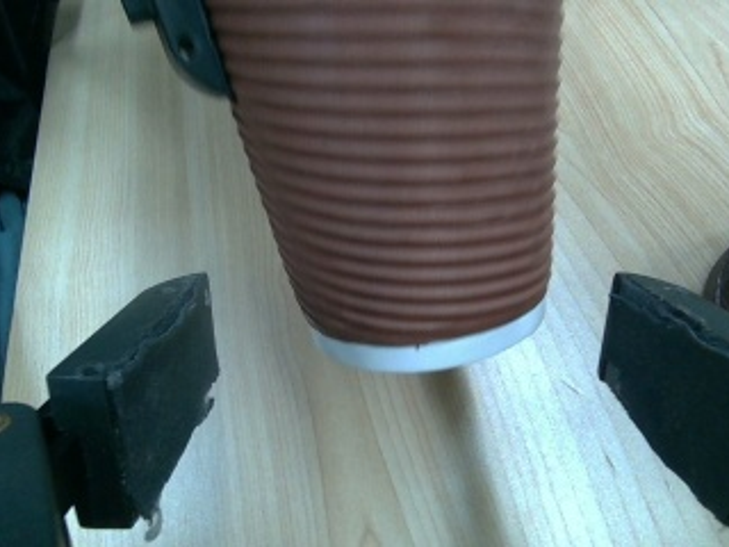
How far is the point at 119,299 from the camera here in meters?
0.207

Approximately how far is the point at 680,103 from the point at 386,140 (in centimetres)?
21.2

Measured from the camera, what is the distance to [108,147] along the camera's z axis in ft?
0.836

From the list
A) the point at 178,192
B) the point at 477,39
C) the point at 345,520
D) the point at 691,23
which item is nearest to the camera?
the point at 477,39

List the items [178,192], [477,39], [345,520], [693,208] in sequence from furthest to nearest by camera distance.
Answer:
[178,192]
[693,208]
[345,520]
[477,39]

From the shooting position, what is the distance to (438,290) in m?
0.098

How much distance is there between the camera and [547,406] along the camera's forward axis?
0.550ft

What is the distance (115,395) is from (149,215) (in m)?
0.184

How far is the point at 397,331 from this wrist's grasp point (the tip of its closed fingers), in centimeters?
1.2

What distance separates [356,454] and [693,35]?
10.49 inches

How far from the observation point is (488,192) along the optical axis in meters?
0.092

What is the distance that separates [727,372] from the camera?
0.066 m

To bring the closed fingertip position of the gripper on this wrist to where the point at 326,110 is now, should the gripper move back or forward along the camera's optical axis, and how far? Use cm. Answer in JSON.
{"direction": "back", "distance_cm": 2.6}

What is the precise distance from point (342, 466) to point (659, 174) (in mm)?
178

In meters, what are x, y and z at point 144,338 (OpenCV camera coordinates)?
(-0.032, 0.009, 0.071)

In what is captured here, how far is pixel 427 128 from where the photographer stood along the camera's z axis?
0.085 metres

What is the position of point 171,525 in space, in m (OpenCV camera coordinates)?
(-0.063, 0.082, 0.161)

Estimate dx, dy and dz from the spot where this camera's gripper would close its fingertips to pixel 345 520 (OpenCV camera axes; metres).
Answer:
(-0.016, 0.072, 0.044)

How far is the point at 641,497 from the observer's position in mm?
151

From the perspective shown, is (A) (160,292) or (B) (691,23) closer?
(A) (160,292)

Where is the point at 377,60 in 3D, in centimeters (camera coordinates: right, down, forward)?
(0.2, -3.5, 8.1)

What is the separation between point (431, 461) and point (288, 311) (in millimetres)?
78

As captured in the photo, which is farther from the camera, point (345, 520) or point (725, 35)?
point (725, 35)

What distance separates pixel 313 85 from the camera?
3.34 inches

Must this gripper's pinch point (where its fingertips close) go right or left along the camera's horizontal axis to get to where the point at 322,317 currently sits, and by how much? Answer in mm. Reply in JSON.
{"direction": "left", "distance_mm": 19}

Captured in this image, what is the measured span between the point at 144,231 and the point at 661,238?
0.220m
